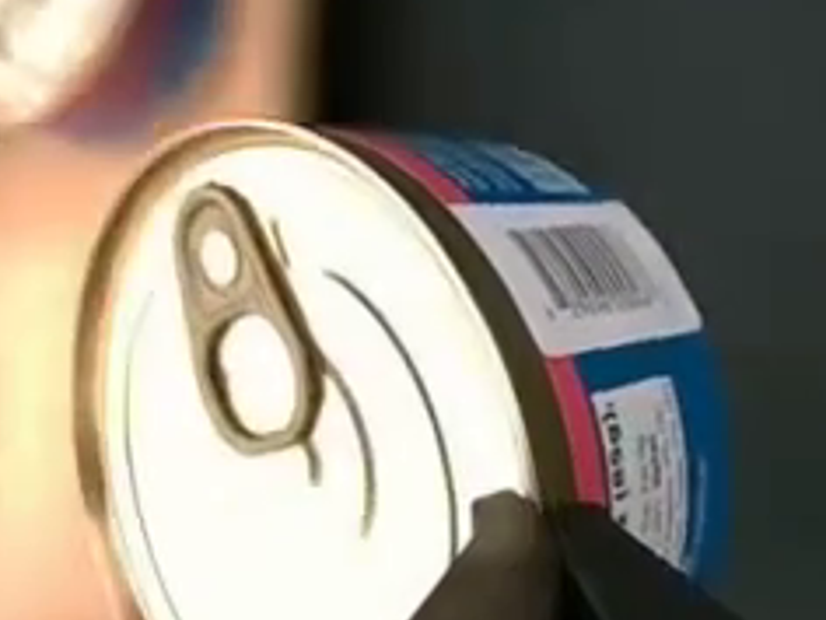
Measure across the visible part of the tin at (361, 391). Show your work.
Real size ≈ 8.5 cm
Endpoints: (91, 514), (662, 255)
Size in the image = √((662 - 91)² + (514 - 255)²) = 627 px
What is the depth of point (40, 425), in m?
0.323
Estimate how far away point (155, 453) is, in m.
0.150
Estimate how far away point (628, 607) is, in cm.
8.1
